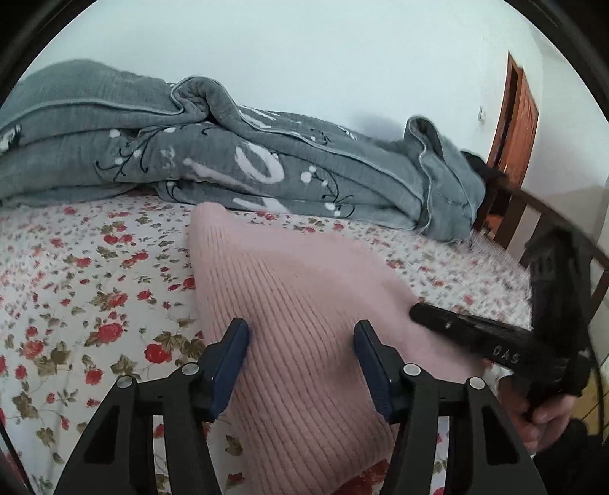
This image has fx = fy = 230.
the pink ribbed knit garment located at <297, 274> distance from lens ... 15.7cm
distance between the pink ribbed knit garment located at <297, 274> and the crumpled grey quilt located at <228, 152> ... 27.7cm
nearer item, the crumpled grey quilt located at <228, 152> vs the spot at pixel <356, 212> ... The crumpled grey quilt located at <228, 152>
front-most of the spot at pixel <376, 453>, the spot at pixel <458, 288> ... The spot at pixel <376, 453>
